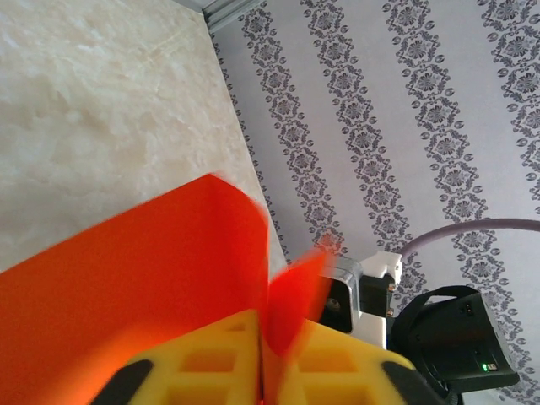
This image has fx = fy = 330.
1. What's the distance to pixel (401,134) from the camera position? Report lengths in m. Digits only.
0.621
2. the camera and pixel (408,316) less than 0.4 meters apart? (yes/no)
yes
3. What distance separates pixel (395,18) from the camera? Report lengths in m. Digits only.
0.587
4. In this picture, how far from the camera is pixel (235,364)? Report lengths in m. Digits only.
0.064
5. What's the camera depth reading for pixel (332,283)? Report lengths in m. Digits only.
0.194
